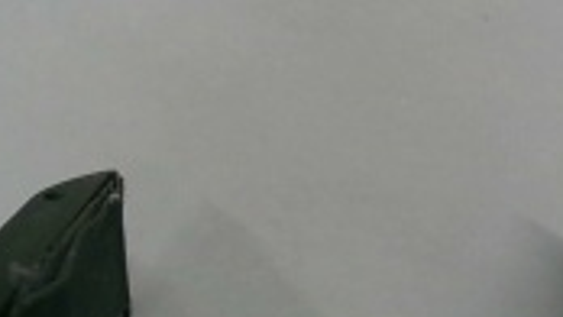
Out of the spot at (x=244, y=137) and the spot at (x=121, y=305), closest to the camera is the spot at (x=121, y=305).
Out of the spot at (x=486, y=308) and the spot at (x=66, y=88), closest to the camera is the spot at (x=486, y=308).
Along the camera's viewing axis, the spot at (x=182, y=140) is 124 millimeters out.
